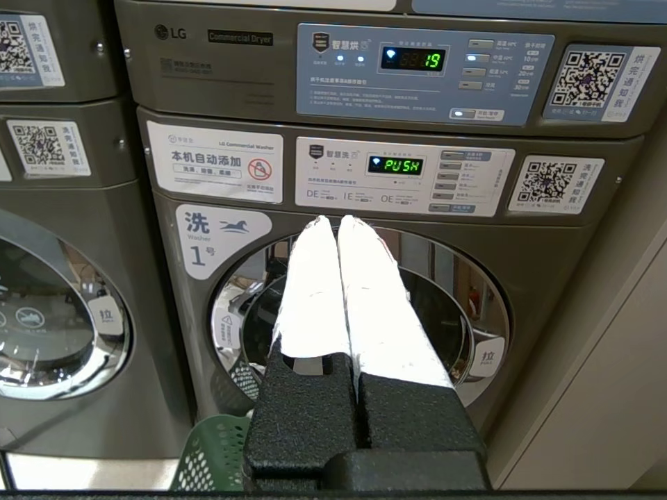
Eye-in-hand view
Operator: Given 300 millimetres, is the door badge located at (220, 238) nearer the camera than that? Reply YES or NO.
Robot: NO
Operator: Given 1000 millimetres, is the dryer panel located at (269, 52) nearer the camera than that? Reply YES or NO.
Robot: YES
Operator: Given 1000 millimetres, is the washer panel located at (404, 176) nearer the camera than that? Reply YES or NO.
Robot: YES
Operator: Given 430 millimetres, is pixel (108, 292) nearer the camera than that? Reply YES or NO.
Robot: NO
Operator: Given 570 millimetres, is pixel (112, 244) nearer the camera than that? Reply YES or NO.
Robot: NO
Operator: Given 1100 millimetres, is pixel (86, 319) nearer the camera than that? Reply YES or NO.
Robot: YES
